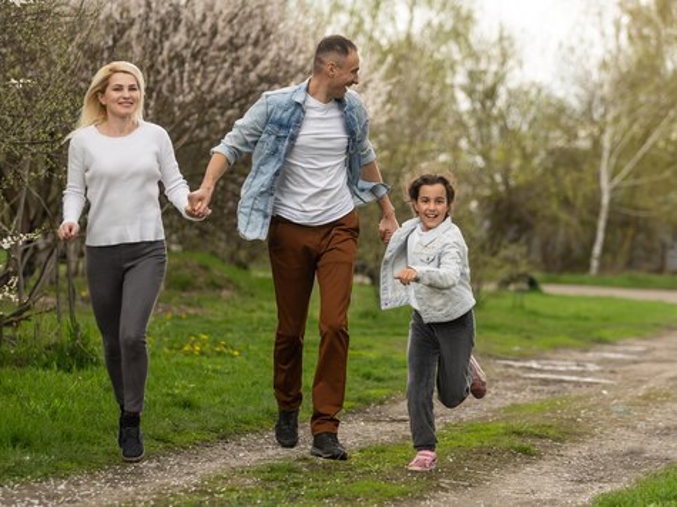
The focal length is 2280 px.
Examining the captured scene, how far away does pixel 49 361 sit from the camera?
723 inches

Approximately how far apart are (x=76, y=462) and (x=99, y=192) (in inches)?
60.7

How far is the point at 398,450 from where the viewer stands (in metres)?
14.6

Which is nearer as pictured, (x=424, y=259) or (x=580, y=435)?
(x=424, y=259)

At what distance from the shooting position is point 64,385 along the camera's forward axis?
16.4 metres

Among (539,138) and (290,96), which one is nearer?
(290,96)

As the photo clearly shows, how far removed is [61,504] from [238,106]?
2159 cm

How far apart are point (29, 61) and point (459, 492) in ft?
31.1

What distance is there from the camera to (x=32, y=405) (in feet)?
48.2

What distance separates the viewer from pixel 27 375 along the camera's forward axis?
1682cm

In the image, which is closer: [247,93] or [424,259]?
[424,259]

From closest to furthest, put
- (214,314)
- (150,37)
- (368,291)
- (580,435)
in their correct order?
(580,435)
(150,37)
(214,314)
(368,291)

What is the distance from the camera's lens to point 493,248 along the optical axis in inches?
1859

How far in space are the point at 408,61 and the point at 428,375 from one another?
148 ft

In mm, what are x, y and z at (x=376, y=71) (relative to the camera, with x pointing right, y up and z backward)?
(649, 3065, -38484)

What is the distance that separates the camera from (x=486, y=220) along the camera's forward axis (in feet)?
254

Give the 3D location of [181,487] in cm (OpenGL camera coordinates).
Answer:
(-81, -122, -1182)

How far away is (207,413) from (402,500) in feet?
16.9

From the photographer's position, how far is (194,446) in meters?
14.5

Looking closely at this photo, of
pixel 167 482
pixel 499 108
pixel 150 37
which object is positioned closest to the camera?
pixel 167 482

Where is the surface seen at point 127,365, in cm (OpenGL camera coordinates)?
(-121, -64, -1307)

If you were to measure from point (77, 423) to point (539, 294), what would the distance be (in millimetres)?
52253

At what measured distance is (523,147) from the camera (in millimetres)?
77257
